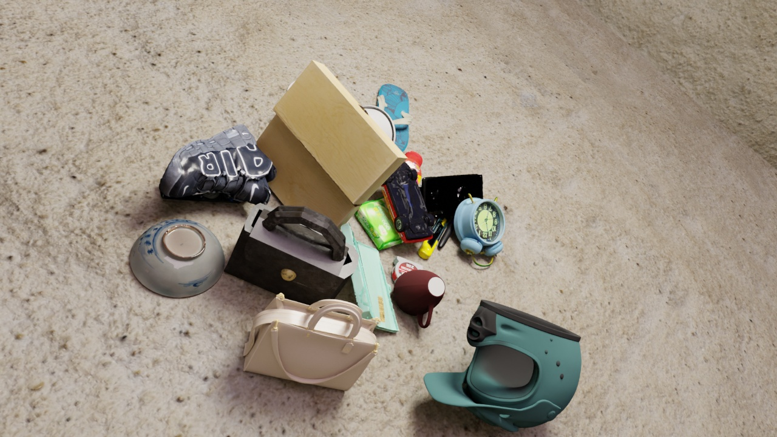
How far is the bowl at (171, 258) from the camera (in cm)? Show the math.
Opposite edges: (128, 258), (225, 258)
Real size: about 15.8 cm
Size in pixels = 225 - 128 = 97 px
Focal length: about 560 px
Depth = focal length * real size / size in pixels = 560 * 15.8 / 97 = 91.2 cm
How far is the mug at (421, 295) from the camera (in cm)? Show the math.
Opposite edges: (428, 270), (407, 313)
Real size: about 9.0 cm
Size in pixels = sqrt((428 - 407)^2 + (313 - 270)^2) = 48 px
Depth = focal length * real size / size in pixels = 560 * 9.0 / 48 = 105.0 cm
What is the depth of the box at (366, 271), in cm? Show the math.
Opposite edges: (344, 224), (395, 332)
Real size: about 22.2 cm
Size in pixels = sqrt((395 - 344)^2 + (332 - 224)^2) = 119 px
Depth = focal length * real size / size in pixels = 560 * 22.2 / 119 = 104.5 cm
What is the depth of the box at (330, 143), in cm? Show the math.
Opposite edges: (275, 105), (369, 198)
Real size: about 24.9 cm
Size in pixels = sqrt((369 - 275)^2 + (198 - 105)^2) = 132 px
Depth = focal length * real size / size in pixels = 560 * 24.9 / 132 = 105.6 cm
